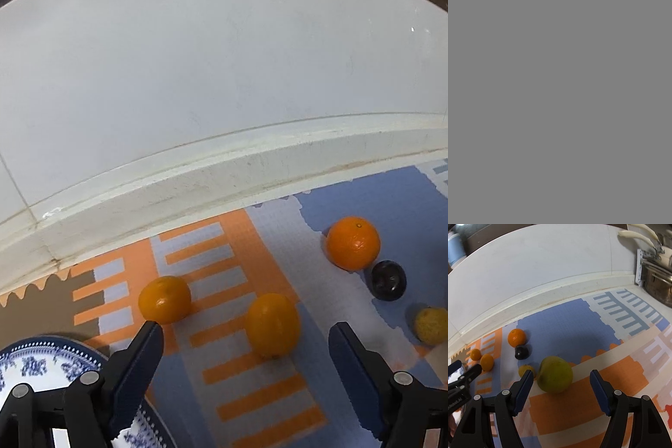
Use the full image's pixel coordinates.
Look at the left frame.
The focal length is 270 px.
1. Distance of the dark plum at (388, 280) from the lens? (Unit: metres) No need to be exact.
0.16 m
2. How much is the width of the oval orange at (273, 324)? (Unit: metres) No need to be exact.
0.03 m
